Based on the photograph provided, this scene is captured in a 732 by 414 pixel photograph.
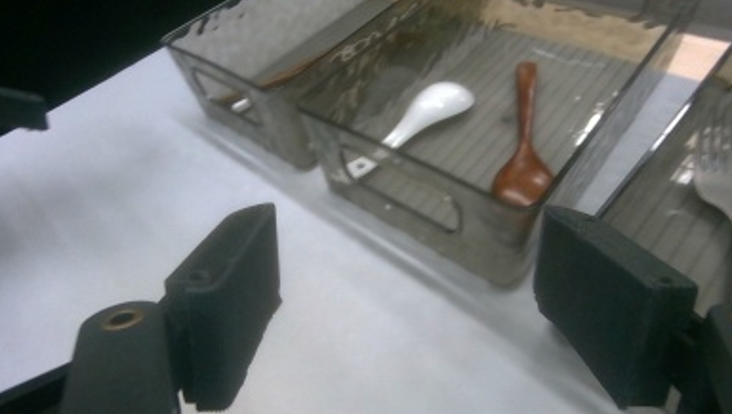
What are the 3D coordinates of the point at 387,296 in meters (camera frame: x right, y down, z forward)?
(0.013, 0.053, 0.245)

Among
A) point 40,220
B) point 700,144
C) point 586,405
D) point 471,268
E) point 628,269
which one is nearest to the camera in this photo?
point 628,269

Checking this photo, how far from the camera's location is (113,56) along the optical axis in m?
0.56

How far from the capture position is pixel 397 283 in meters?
0.25

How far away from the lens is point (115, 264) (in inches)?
11.67

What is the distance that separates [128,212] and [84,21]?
1.156 ft

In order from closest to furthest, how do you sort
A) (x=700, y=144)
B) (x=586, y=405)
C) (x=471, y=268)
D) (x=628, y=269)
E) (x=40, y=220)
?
(x=628, y=269), (x=586, y=405), (x=471, y=268), (x=700, y=144), (x=40, y=220)

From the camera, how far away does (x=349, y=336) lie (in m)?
0.23

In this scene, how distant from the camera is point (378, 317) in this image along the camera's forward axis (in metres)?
0.24

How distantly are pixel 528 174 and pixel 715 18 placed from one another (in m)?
0.23

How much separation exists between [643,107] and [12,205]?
519mm

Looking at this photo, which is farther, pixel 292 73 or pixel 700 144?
pixel 292 73

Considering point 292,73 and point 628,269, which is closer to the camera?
point 628,269

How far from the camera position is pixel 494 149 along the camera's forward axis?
11.85 inches

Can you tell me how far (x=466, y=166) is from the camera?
29.5 centimetres

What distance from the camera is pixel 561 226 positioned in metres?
0.09

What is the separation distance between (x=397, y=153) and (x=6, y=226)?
0.34m

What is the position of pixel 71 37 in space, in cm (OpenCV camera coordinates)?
(-37.3, -21.5, 52.1)

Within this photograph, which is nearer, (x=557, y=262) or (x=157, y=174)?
(x=557, y=262)

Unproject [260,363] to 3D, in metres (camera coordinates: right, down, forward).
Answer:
(-0.059, 0.087, 0.232)

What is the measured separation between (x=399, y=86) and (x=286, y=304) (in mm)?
201

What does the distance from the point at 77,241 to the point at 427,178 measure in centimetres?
27.9

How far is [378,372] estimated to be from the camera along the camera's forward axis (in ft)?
0.72
